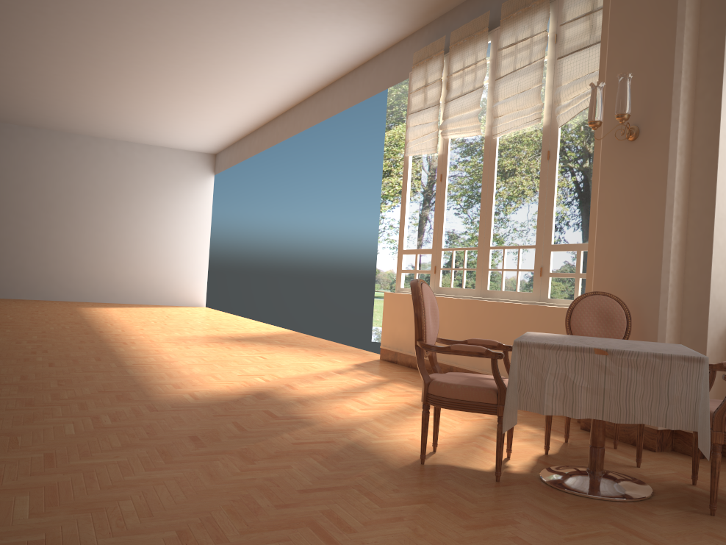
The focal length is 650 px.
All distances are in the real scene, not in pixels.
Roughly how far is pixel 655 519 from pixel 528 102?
13.1ft

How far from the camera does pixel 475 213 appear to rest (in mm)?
6476

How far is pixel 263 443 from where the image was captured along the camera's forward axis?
348 cm

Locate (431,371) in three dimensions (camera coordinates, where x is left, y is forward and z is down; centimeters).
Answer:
(-71, 671, 102)

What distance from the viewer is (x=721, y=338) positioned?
12.5 feet

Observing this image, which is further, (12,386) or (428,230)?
(428,230)

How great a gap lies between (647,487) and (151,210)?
1513 cm

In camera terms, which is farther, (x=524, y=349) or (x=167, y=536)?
(x=524, y=349)

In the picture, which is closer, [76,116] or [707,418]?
[707,418]

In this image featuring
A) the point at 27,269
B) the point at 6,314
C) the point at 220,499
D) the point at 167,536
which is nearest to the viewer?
the point at 167,536

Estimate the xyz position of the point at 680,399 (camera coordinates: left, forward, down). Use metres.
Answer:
(-1.30, 2.66, 0.52)

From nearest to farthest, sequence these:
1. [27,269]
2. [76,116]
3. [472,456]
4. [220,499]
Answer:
1. [220,499]
2. [472,456]
3. [76,116]
4. [27,269]

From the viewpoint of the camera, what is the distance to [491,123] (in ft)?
20.8

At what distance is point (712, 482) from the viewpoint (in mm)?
2743

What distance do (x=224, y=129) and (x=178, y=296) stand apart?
4.88 meters

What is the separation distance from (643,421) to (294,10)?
6.44 m

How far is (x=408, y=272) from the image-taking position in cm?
756

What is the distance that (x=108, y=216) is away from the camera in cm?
1595

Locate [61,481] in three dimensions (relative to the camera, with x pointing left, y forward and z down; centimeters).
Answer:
(123, 266, 85)

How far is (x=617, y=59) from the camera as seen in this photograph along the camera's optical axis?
14.1 feet

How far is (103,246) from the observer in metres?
15.9

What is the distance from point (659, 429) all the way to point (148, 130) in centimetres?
1337

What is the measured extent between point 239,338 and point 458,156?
13.7 feet
